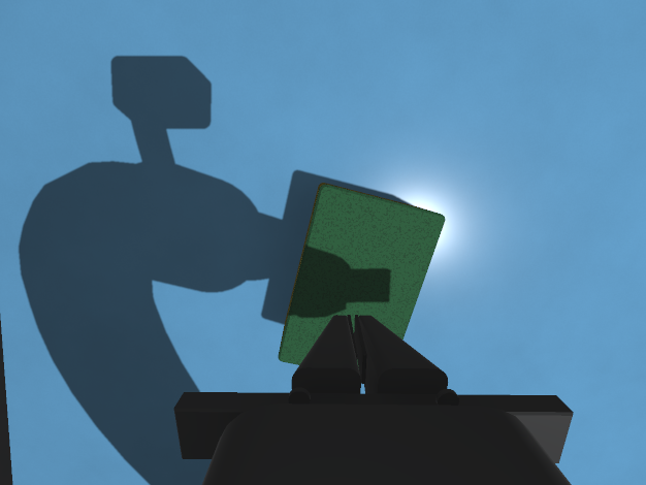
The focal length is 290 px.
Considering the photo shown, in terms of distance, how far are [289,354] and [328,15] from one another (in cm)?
16.4

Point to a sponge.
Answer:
(358,265)

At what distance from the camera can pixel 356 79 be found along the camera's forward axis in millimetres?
144

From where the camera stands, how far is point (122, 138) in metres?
0.147

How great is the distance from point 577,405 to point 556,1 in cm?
24.2

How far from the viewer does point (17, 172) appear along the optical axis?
5.88 inches

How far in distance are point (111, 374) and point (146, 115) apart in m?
0.157

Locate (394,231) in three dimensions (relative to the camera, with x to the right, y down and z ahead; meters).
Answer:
(0.032, -0.005, 0.126)

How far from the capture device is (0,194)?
0.152 metres

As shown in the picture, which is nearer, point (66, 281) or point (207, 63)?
point (207, 63)

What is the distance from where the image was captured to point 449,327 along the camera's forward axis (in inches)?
7.00

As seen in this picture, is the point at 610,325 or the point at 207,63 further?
the point at 610,325

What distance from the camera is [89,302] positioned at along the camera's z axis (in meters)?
0.167

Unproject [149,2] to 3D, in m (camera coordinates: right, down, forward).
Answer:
(-0.081, -0.112, 0.134)

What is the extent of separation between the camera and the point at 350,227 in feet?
0.411

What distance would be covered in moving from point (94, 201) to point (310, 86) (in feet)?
0.428

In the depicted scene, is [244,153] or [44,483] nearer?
[244,153]

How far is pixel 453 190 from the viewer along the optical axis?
15.8cm
